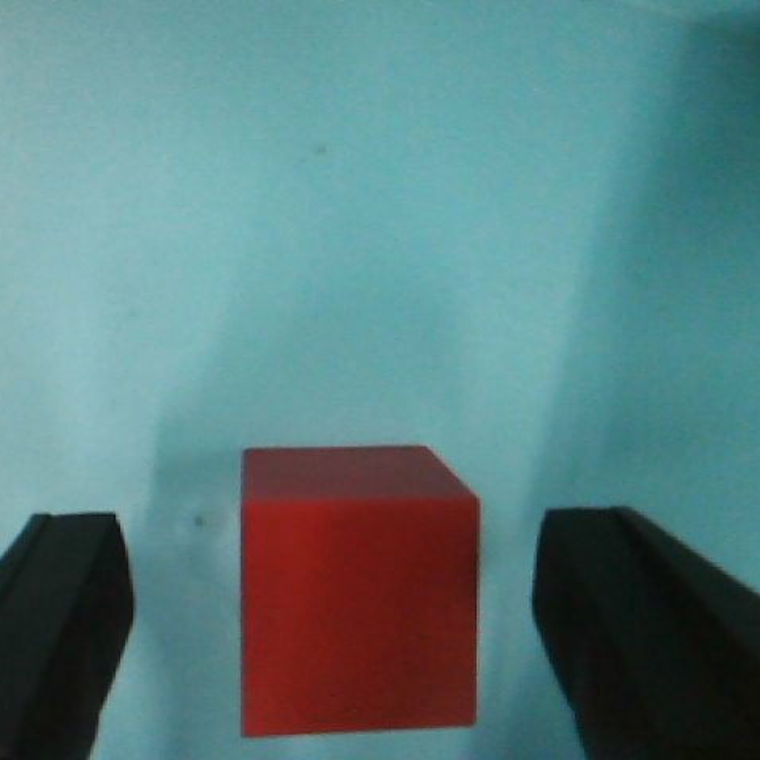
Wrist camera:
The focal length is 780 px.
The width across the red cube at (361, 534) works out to 35 mm.
